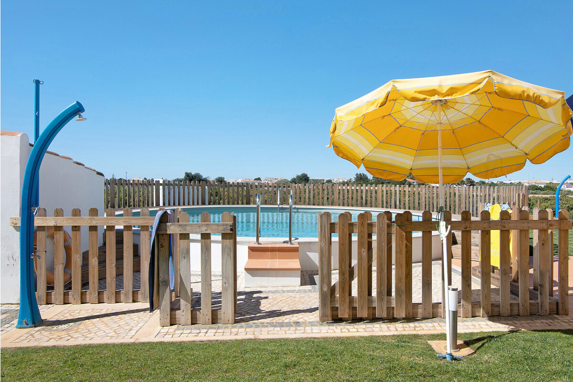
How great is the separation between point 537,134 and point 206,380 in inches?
169

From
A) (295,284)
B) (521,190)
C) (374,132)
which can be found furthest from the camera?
(521,190)

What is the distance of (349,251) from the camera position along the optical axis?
3.66 m

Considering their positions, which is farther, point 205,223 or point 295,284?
point 295,284

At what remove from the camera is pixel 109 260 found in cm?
431

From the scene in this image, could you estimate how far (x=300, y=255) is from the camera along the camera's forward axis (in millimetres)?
6055

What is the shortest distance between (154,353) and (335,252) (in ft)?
13.1

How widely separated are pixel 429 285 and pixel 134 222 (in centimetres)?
381

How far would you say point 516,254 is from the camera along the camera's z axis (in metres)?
4.33

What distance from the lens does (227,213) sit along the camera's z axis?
11.5 feet

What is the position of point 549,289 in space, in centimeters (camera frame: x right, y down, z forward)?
(327, 123, 393)

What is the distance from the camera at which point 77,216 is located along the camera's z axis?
4.19m

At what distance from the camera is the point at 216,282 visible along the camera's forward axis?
5312mm

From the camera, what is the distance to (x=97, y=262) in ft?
14.1

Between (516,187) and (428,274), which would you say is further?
(516,187)

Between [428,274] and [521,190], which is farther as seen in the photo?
[521,190]

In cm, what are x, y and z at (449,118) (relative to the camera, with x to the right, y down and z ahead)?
(209, -92, 404)

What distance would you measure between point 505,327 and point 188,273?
3.60m

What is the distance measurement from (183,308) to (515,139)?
14.7ft

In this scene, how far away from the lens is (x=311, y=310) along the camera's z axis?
412cm

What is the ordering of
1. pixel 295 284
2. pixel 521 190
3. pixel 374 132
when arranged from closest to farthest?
pixel 374 132
pixel 295 284
pixel 521 190

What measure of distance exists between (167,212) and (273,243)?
8.07ft

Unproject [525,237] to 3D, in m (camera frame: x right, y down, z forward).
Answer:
(2.87, 0.56, 3.79)
